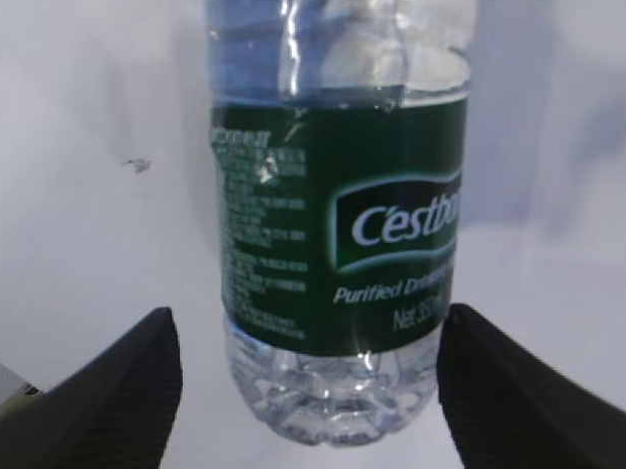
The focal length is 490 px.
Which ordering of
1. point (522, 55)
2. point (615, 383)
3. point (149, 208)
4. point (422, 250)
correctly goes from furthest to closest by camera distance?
point (615, 383) > point (149, 208) > point (522, 55) > point (422, 250)

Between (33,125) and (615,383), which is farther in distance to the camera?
(615,383)

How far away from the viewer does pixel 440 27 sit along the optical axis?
139mm

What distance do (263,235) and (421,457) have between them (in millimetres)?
137

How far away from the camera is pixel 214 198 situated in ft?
0.524

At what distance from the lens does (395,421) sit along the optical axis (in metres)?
0.124

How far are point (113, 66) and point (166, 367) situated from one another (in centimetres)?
9.1

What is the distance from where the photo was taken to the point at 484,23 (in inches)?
5.45

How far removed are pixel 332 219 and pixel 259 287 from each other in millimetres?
24

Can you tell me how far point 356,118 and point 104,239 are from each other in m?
0.109

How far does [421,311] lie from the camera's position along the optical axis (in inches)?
4.45

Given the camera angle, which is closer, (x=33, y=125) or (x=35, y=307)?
(x=33, y=125)

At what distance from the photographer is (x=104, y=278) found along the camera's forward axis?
0.564 feet

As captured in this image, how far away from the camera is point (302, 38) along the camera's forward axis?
9.4 centimetres

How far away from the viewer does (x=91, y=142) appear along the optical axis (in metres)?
0.154

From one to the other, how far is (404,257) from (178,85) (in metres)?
0.088

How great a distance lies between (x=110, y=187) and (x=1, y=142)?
0.035 metres

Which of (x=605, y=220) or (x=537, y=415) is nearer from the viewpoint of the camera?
(x=537, y=415)

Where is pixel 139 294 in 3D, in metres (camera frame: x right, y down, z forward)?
(-0.060, 0.021, 0.174)

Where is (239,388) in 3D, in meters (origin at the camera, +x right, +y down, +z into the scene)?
(-0.019, 0.041, 0.134)

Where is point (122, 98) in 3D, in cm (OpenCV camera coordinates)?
(-5.7, -4.1, 14.9)

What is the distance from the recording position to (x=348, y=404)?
11.8cm

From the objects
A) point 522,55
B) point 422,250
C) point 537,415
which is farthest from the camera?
point 522,55
